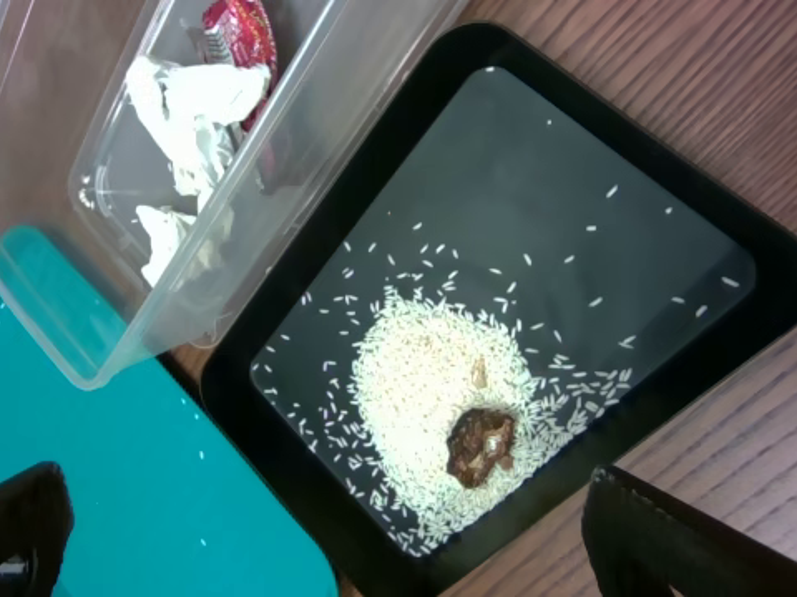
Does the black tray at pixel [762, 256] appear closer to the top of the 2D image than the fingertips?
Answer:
Yes.
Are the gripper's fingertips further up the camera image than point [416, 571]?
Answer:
Yes.
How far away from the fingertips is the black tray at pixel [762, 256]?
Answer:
0.238 metres.
